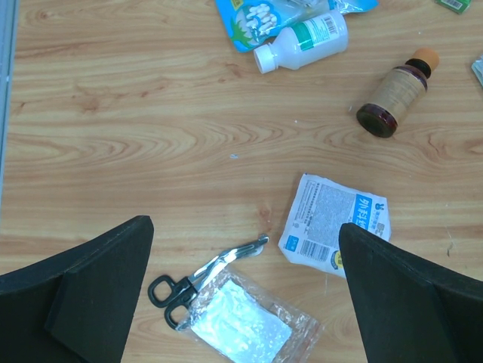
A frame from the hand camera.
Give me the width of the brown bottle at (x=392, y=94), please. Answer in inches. 1.5 inches
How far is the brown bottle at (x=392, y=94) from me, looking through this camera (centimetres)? 33.2 centimetres
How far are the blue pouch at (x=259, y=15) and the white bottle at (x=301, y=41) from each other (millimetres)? 71 millimetres
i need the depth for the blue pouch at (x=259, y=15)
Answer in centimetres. 38.0 centimetres
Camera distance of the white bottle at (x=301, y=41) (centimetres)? 34.7 centimetres
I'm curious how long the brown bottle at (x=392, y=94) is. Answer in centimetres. 10.6 centimetres
